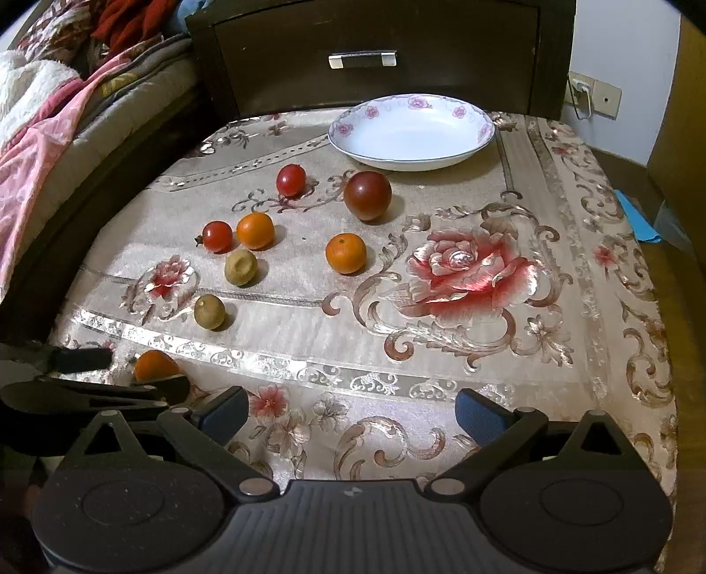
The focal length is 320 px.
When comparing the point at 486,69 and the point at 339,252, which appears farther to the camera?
the point at 486,69

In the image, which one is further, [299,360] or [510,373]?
[299,360]

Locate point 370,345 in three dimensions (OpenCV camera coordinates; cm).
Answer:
(1.1, 2.2, 21.3)

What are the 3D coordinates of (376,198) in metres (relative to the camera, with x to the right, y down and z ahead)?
(0.018, -0.091, 0.254)

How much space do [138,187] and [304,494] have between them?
0.478 meters

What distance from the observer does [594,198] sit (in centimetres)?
25.4

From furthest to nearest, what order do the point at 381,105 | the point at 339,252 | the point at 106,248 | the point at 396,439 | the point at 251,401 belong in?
1. the point at 381,105
2. the point at 106,248
3. the point at 339,252
4. the point at 251,401
5. the point at 396,439

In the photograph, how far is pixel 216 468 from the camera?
6.0 centimetres

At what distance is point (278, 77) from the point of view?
39.2 centimetres

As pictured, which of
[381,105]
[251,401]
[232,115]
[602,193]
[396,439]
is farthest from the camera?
[232,115]

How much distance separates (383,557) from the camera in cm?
3.9

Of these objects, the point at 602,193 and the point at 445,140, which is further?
the point at 445,140

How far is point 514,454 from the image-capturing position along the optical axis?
6.5 centimetres

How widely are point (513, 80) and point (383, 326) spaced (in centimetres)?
37.8

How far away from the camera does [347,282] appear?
0.804ft

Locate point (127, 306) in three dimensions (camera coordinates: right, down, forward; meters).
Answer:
(-0.222, -0.005, 0.265)

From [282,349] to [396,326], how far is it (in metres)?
0.080

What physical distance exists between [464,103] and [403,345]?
31.9cm

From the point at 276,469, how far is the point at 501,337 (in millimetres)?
163

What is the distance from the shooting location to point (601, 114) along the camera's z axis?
54.4cm

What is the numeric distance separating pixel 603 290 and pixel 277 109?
1.644 feet

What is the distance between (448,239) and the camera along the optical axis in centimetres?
25.3

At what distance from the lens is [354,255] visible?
236 mm
